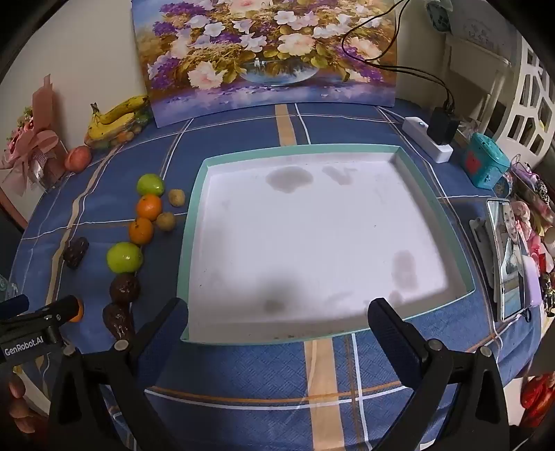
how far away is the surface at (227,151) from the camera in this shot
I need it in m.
The camera is 0.313 m from the surface at (227,151).
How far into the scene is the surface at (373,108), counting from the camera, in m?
Close to 0.392 m.
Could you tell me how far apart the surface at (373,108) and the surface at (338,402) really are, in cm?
They're about 53.9 cm apart.
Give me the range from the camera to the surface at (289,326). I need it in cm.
The surface at (289,326) sits about 17.9 cm away.
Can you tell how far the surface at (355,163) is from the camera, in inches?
Roughly 11.1 in from the viewpoint.
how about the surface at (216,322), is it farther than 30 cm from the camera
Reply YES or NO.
NO
